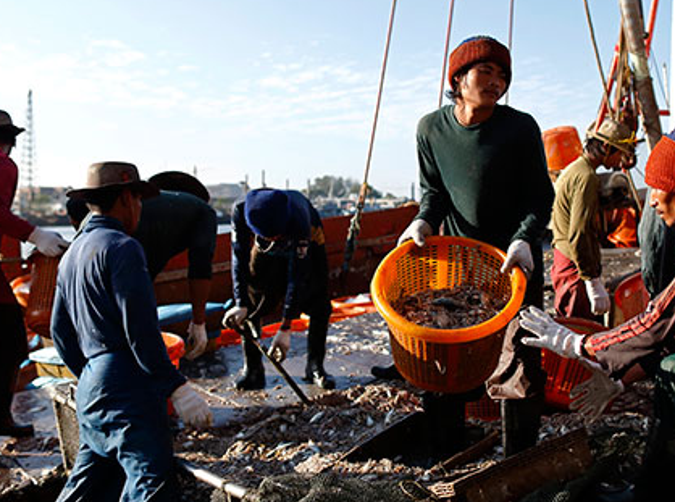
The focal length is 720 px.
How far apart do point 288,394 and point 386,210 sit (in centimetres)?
695

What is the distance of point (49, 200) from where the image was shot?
7624cm

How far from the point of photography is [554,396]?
400 centimetres

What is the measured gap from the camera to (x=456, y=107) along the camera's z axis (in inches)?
132

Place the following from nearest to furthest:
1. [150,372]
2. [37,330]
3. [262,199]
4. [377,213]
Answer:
1. [150,372]
2. [262,199]
3. [37,330]
4. [377,213]

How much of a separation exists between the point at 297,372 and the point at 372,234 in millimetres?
6038

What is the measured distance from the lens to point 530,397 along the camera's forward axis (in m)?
3.16

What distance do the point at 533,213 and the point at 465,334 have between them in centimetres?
77

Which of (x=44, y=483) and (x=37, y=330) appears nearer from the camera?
(x=44, y=483)

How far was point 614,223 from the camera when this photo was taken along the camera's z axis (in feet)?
33.8

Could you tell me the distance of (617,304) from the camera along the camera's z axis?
18.2 ft

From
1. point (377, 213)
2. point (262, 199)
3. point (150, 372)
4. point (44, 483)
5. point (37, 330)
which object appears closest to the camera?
point (150, 372)

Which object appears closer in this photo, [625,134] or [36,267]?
[625,134]

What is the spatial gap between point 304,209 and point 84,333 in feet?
6.77

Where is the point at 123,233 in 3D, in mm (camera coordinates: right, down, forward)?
(-897, -78, 3180)

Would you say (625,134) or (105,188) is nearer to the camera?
(105,188)

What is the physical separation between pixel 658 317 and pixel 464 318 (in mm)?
941

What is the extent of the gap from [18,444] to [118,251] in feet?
6.43

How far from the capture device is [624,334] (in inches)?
99.6

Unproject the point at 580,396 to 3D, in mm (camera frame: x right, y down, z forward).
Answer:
(945, 566, 2721)

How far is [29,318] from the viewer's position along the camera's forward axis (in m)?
6.42

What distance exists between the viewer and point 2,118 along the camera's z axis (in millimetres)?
4220

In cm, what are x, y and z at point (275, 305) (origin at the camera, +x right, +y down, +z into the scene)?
(-43, 39, 526)
